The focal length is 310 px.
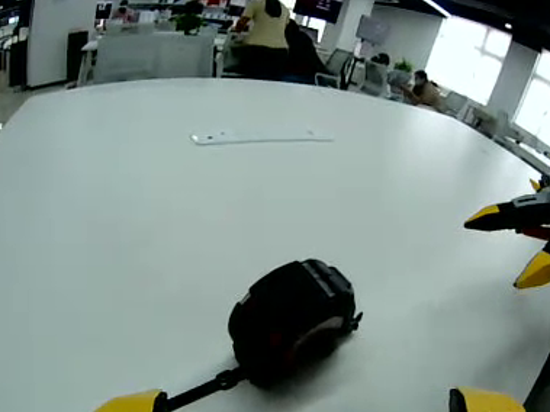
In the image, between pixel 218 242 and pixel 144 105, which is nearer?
pixel 218 242

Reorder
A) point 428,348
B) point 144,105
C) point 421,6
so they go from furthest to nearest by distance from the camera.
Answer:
1. point 421,6
2. point 144,105
3. point 428,348

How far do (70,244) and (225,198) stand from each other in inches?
7.79

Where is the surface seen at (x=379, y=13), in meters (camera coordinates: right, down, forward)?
(2.347, -4.933, 6.308)

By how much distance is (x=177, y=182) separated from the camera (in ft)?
1.306

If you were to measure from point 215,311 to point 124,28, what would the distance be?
11.810 feet

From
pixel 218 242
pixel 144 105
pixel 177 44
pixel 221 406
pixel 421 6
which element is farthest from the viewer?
pixel 421 6

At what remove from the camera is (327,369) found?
0.210 m

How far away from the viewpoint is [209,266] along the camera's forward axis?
0.283 metres

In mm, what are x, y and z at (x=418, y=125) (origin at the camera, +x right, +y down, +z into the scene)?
(521, -315, 1031)

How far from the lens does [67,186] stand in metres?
0.353

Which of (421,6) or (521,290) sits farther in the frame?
(421,6)

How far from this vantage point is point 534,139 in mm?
3733

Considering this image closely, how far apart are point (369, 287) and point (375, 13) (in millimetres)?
8126

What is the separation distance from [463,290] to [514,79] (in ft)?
19.493

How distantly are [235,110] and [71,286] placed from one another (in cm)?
56.3

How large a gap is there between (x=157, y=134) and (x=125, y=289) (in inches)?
14.00

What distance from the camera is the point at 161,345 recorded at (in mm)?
205

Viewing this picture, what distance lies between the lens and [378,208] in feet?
1.420

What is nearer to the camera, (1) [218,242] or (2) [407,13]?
(1) [218,242]

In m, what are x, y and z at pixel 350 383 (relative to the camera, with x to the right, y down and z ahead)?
(0.054, 0.134, 0.200)

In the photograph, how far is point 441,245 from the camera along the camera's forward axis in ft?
1.253

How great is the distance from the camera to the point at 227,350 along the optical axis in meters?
0.212
